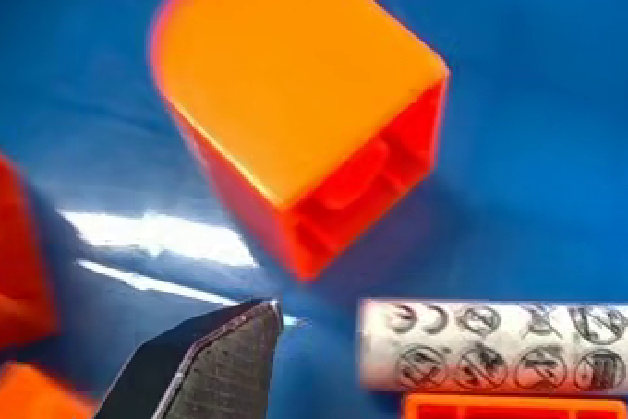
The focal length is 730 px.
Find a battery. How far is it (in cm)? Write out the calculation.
Position in the image: (416, 346)
Edge pixels: (519, 391), (521, 302)
Apparent span = √((521 − 519)² + (391 − 302)²) = 89 px
Physical span ≈ 1.4 cm
Distance = focal length × physical span ÷ apparent span = 730 × 1.4 ÷ 89 = 11.5 cm
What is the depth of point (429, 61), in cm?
11.1
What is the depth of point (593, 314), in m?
0.12
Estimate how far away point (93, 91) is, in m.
0.14
